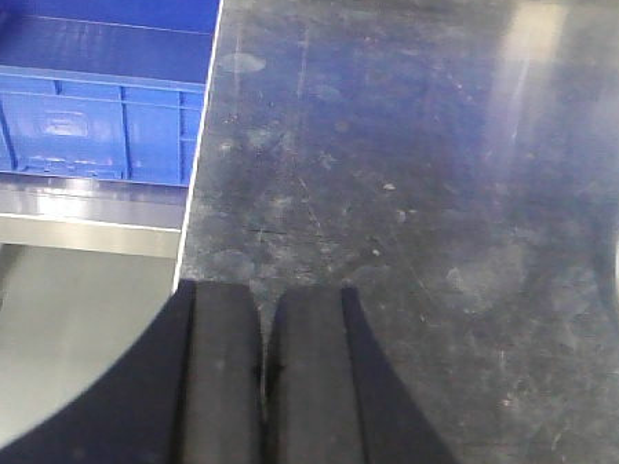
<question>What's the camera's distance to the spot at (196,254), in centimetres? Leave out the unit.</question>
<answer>29.4</answer>
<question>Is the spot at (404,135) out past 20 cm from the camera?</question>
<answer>yes</answer>
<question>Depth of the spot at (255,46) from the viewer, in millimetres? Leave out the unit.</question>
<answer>383</answer>
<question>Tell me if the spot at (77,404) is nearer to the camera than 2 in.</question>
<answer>no</answer>
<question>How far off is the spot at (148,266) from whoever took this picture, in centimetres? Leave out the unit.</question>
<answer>125.5</answer>
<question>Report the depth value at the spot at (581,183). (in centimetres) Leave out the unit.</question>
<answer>35.1</answer>
